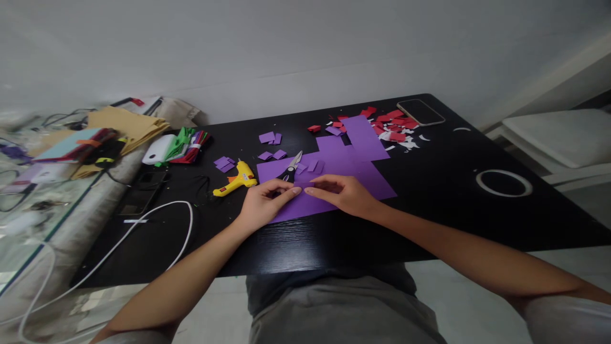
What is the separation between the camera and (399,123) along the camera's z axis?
45.2cm

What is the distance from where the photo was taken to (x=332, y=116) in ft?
1.691

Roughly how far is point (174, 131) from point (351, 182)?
0.748 metres

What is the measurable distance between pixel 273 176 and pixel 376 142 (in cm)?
30.5

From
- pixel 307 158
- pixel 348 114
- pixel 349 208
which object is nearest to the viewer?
pixel 349 208

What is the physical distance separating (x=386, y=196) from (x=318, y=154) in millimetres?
213

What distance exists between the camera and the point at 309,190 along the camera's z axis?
10.74 inches

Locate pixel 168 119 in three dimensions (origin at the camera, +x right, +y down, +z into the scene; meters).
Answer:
(-0.496, -0.259, 0.580)

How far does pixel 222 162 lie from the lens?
433 millimetres

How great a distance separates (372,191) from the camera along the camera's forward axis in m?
0.343

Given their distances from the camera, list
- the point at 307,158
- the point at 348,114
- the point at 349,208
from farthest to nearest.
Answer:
the point at 348,114, the point at 307,158, the point at 349,208

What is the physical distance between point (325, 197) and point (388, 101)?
0.513 meters

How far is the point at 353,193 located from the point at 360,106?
0.454 metres

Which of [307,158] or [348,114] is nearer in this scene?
[307,158]

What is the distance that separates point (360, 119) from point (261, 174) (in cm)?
36.9

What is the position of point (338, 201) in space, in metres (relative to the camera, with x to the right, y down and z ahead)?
(0.064, 0.065, 0.246)

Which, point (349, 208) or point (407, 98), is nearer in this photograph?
point (349, 208)

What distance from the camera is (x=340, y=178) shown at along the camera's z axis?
273mm

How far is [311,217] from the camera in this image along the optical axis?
13.03 inches

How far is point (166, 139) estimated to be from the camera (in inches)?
20.06

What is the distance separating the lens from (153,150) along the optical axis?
48.5 centimetres

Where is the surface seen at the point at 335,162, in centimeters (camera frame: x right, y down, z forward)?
(9.8, -3.1, 40.2)
